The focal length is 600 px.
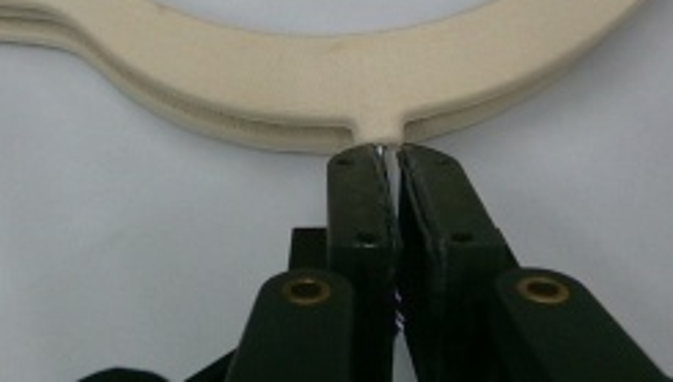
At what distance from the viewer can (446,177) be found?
0.083 metres

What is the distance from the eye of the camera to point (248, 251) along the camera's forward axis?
11.8 centimetres

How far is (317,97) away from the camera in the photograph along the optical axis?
0.101 metres

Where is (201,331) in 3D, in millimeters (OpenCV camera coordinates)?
(-25, 26, 113)

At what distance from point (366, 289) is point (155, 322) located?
0.059 meters

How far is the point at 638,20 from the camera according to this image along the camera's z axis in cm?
12.2

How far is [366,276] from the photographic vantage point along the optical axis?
0.072 m

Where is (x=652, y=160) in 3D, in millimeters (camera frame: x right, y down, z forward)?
(60, -6, 113)

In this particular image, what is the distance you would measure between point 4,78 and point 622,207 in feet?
0.448

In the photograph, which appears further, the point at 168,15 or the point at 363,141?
the point at 168,15

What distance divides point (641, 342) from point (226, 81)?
0.292ft

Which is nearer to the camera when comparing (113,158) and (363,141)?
(363,141)

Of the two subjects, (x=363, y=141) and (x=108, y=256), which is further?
(x=108, y=256)

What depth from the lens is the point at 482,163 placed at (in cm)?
11.7

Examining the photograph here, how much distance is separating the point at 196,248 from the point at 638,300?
8.2cm

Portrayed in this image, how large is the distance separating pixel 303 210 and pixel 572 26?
0.063m

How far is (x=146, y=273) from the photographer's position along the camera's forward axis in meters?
0.119

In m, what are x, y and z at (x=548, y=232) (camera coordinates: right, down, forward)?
(0.039, 0.008, 0.111)

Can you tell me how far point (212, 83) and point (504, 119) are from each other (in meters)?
0.058

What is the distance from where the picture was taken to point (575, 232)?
0.363ft

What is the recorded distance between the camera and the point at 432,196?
79mm
